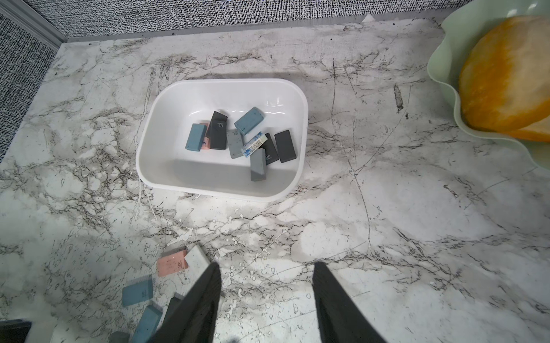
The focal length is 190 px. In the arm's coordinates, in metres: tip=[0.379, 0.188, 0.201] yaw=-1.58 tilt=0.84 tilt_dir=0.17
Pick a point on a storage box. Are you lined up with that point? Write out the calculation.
Storage box: pixel (208, 175)
Where the gripper would land if lowered straight down: (294, 255)
Offset right in the picture ≈ -0.141 m
Offset up in the picture ≈ 0.116 m
Picture right, in the arm's axes = (cos(yaw), sin(yaw)) = (cos(-1.58), sin(-1.58)) = (-0.009, -1.000)
Picture up, in the arm's axes = (-sin(yaw), cos(yaw)) = (1.000, -0.009)
Move = offset right * picture right + offset up * picture up = -0.141 * (-0.009, -1.000) + 0.116 * (1.000, -0.009) = (0.117, 0.140) m
New position = tip + move = (0.379, 0.188) + (0.117, 0.140) = (0.496, 0.328) m
Length of the move = sqrt(0.117^2 + 0.140^2) = 0.182 m
Lined up (within 0.02 m)? 0.182 >= 0.02, so no
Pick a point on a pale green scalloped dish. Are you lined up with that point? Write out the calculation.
Pale green scalloped dish: pixel (446, 75)
Where the gripper would land if lowered straight down: (294, 255)
Offset right in the picture ≈ 0.221 m
Offset up in the picture ≈ 0.218 m
Picture right, in the arm's axes = (cos(yaw), sin(yaw)) = (cos(-1.58), sin(-1.58)) = (-0.009, -1.000)
Picture up, in the arm's axes = (-sin(yaw), cos(yaw)) = (1.000, -0.009)
Move = offset right * picture right + offset up * picture up = 0.221 * (-0.009, -1.000) + 0.218 * (1.000, -0.009) = (0.216, -0.223) m
New position = tip + move = (0.379, 0.188) + (0.216, -0.223) = (0.595, -0.035) m
Length of the move = sqrt(0.216^2 + (-0.223)^2) = 0.310 m
Lined up (within 0.02 m)? 0.310 >= 0.02, so no
